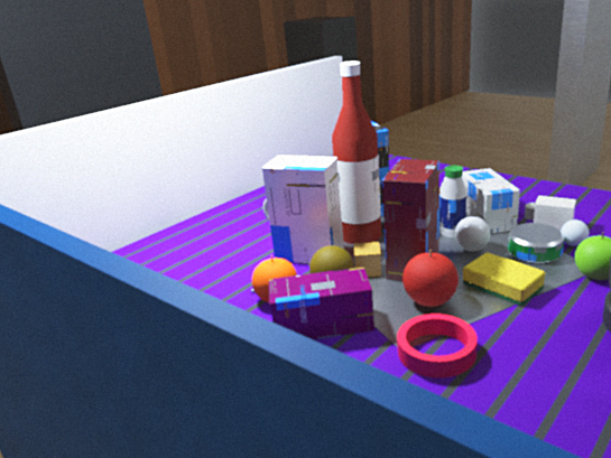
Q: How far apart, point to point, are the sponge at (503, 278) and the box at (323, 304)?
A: Looks like 10.4 inches.
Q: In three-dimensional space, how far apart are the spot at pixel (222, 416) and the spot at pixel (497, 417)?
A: About 13.3 inches apart.
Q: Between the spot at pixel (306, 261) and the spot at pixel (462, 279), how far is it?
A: Close to 10.0 inches.
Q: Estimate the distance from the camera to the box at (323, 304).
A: It's about 27.7 inches away.
